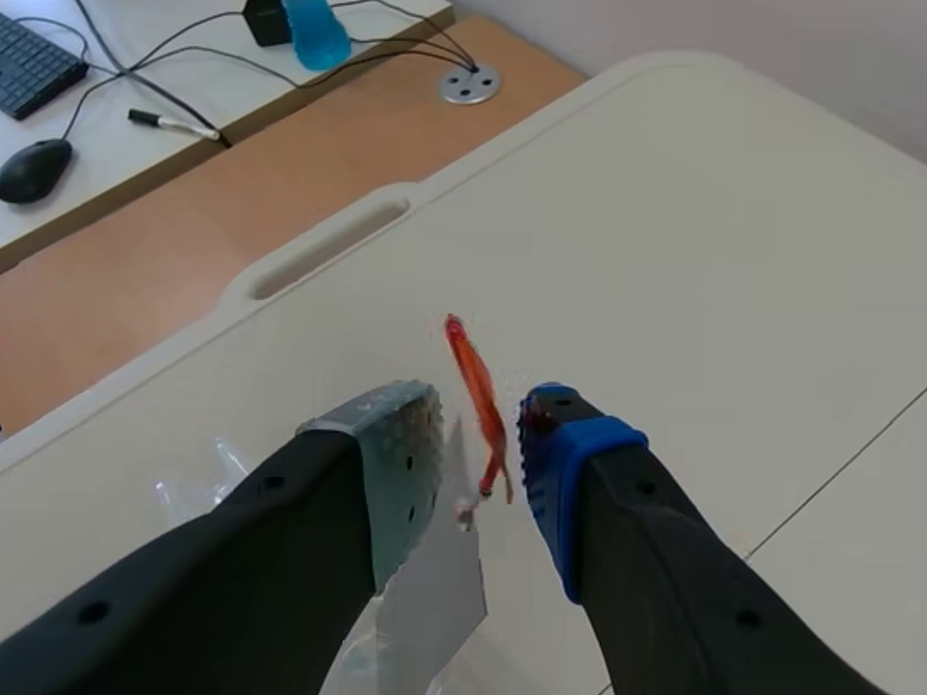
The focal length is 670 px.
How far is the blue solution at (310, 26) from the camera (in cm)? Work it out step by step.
Actual size ≈ 5.9 cm
Edges: (291, 36), (334, 15)
Apparent size = √((334 − 291)² + (36 − 15)²) = 48 px
Depth = focal length × actual size / apparent size = 670 × 5.9 / 48 = 82.4 cm
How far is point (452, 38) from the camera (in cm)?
84.7
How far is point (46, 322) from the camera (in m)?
0.66
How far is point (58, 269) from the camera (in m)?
0.70
